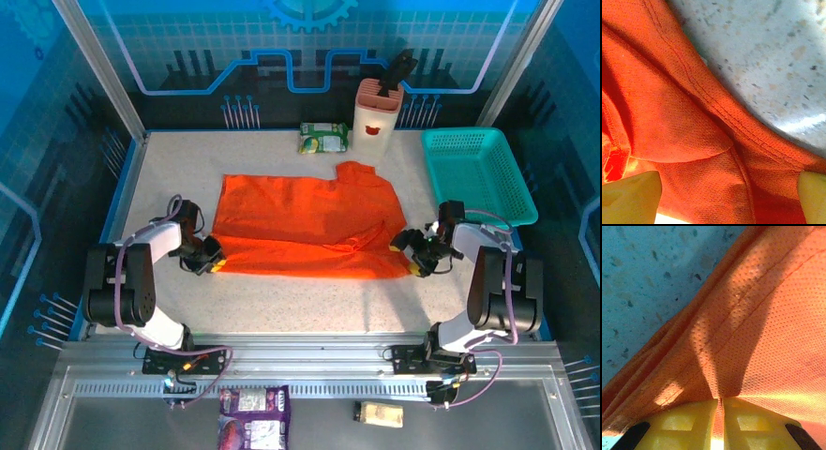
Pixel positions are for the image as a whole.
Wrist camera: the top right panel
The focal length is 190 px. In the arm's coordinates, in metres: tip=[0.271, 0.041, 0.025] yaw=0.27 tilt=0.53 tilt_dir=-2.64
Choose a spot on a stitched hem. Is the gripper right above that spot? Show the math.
Stitched hem: pixel (717, 108)
Spot straight below the gripper: (737, 169)
Offset right in the image ≈ -0.015 m
Offset up in the image ≈ 0.030 m
Image right, in the arm's axes = (cos(yaw), sin(yaw)) = (cos(0.27), sin(0.27)) = (0.964, 0.267)
Image up, in the arm's axes = (-sin(yaw), cos(yaw)) = (-0.267, 0.964)
Move = offset right · image right + offset up · image up = -0.015 · (0.964, 0.267) + 0.030 · (-0.267, 0.964) = (-0.022, 0.025) m
Target = tip + move = (0.271, 0.041) + (-0.022, 0.025) = (0.249, 0.066) m
Distance to move = √((-0.022)² + 0.025²) = 0.033 m
Lined up (within 0.02 m)? 0.033 ≥ 0.02, so no
